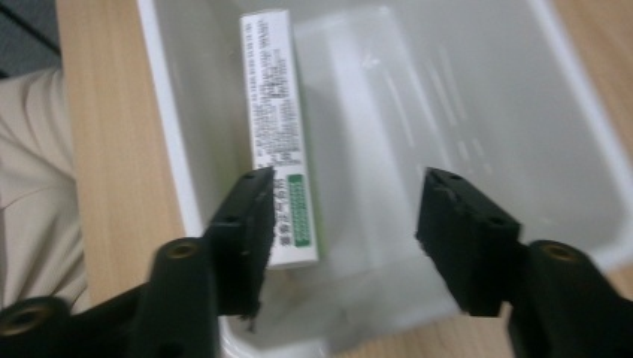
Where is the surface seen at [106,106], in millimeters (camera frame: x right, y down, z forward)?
(-182, -63, 281)

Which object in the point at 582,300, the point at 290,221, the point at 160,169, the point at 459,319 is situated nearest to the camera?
the point at 582,300

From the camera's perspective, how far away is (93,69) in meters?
0.288

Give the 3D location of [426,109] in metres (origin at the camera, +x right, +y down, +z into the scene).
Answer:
(0.092, -0.058, 0.272)

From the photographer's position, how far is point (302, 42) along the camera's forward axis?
28.6 cm

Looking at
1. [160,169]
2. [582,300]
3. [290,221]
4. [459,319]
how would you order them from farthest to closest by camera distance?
1. [160,169]
2. [459,319]
3. [290,221]
4. [582,300]

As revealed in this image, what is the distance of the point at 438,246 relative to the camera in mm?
91

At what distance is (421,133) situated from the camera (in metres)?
0.268

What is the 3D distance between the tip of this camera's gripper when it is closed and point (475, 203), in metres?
0.045

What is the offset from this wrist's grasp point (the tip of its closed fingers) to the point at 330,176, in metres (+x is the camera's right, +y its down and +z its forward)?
(0.003, -0.008, 0.151)

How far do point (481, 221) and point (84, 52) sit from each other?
1.154 feet

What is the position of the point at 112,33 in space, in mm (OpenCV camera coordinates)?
(-185, -133, 294)

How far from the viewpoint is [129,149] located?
0.273 m

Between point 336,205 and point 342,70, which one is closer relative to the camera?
point 336,205

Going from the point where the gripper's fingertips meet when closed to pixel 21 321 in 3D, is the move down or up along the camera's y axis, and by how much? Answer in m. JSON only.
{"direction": "down", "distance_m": 0.017}

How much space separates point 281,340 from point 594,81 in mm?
324

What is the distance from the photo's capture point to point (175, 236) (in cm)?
25.8

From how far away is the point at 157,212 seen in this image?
0.263 meters

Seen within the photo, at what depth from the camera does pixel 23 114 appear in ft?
1.076

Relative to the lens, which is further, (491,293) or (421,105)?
(421,105)

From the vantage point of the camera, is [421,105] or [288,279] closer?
[288,279]

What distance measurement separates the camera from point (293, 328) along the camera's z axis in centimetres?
14.9

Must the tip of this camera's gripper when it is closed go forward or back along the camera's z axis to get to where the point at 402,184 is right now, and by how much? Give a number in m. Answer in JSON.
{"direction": "forward", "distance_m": 0.148}

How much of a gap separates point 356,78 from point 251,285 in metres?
0.236

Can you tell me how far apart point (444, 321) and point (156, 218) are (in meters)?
0.238

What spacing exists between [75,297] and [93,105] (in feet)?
0.586

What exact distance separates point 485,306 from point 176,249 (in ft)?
0.237
